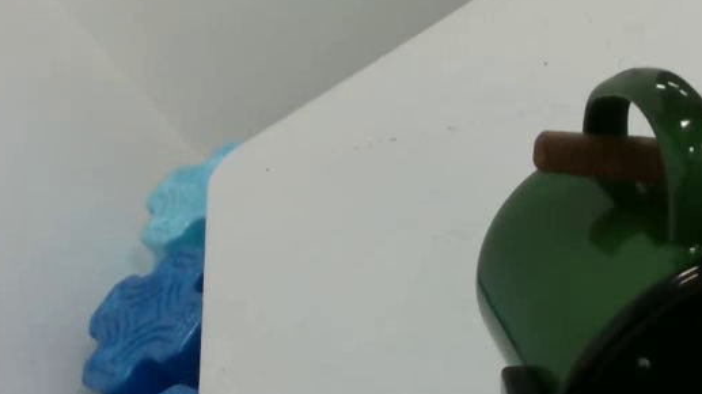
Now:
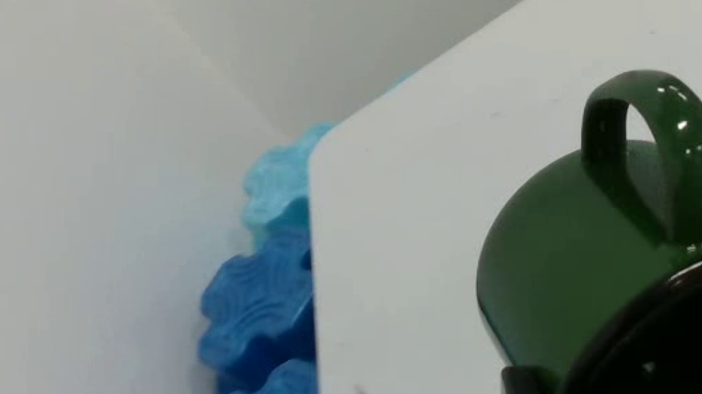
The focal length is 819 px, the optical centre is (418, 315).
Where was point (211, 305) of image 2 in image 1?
[100, 326]
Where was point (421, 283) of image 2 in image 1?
[308, 308]
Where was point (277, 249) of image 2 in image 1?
[172, 270]
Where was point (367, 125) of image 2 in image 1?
[268, 146]
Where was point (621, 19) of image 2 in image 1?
[516, 51]
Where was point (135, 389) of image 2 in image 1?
out of view
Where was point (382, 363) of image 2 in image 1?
[262, 390]
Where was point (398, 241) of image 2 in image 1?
[289, 264]
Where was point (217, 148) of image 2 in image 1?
[124, 165]
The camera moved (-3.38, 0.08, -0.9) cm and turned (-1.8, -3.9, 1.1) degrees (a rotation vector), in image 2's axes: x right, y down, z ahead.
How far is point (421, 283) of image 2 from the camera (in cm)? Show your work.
Same point in image 1: (308, 308)
Lens distortion: small
With the camera's turn undone = (308, 308) rotated by (1.8, 3.9, -1.1) degrees = (364, 284)
Parallax in x = 364 - 421 = -57 px
Pixels from centre = 364 - 418 = -54 px
Depth = (focal length × move right - pixels from centre × move ahead) / parallax = (819 × (-3.38) - (-54) × (-0.9)) / (-57) = (-2768.22 - 48.6) / (-57) = -2816.82 / (-57) = 49.4 cm
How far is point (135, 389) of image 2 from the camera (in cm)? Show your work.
Same point in image 1: out of view, so can't triangulate
Depth by eye ≈ 60.2 cm
